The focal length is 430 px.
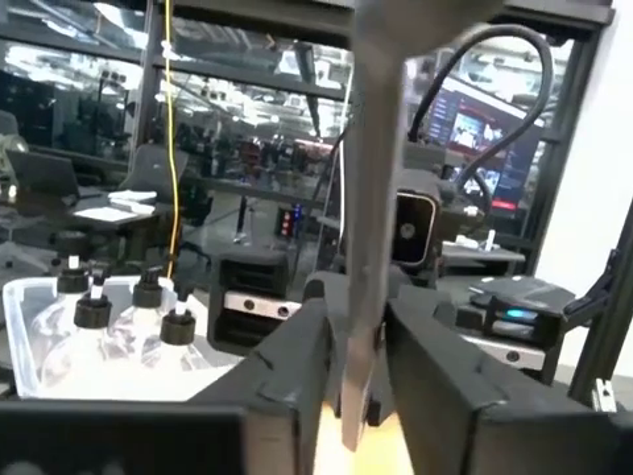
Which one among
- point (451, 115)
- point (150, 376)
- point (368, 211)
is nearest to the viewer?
point (368, 211)

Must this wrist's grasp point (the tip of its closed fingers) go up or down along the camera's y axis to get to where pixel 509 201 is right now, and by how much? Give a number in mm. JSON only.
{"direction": "up", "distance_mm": 150}

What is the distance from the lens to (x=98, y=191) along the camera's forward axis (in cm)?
245.1

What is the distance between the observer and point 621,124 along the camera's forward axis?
3.07m

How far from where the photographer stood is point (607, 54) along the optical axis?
3.08 metres

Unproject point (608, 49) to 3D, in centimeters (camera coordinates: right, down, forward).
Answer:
(207.4, -133.6, 307.3)

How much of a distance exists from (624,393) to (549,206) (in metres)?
1.42

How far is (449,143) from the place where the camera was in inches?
50.02

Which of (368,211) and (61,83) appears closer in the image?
(368,211)

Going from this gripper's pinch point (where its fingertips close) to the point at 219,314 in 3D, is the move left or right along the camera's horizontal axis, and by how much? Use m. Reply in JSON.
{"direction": "left", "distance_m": 0.062}

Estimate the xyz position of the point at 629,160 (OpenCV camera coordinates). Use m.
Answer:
(2.226, -0.549, 3.072)

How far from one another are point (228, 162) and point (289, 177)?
52.8cm

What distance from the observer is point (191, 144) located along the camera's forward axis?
358.7 cm

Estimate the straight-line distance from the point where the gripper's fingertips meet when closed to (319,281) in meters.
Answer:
0.11

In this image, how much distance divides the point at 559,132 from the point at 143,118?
10.849ft

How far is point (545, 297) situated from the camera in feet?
0.77

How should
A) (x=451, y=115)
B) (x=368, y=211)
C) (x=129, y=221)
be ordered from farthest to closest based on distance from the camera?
(x=129, y=221), (x=451, y=115), (x=368, y=211)

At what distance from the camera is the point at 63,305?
42.7 cm

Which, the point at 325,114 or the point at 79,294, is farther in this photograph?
the point at 325,114

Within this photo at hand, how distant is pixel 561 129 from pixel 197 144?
113.71 inches

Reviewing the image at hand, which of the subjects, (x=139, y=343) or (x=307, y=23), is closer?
(x=139, y=343)

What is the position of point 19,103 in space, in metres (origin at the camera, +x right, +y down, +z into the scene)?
(-2.484, -1.118, 3.483)

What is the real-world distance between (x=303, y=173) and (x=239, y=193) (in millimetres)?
571

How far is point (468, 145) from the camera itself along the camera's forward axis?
1322 mm

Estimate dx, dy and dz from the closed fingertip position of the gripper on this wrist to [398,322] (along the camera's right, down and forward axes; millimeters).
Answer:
(10, -3, -21)

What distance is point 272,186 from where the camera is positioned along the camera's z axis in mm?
3624

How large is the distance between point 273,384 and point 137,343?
38.3cm
